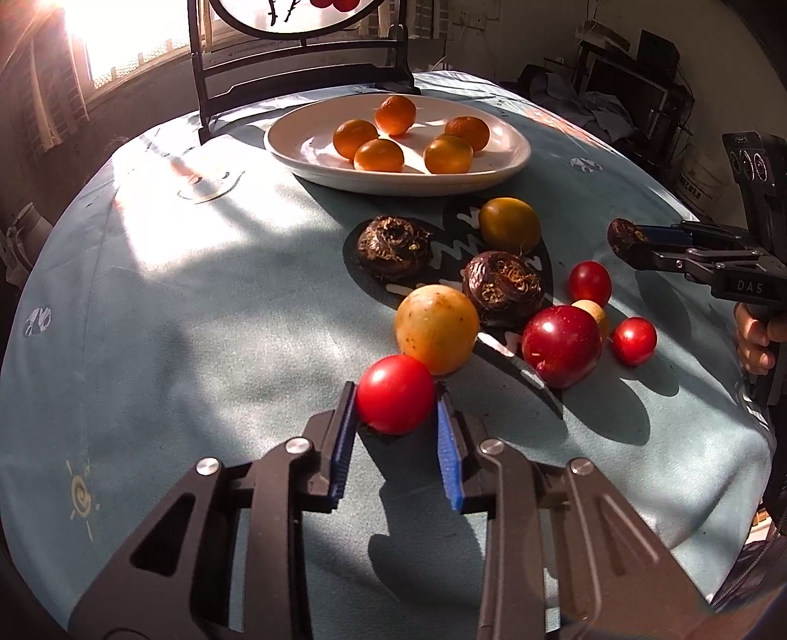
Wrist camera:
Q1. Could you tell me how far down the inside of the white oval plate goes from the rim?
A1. 30 mm

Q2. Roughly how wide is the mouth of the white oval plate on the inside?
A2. 243 mm

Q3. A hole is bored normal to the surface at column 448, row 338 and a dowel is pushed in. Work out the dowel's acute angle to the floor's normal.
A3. 46°

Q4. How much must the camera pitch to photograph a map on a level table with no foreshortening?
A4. 35°

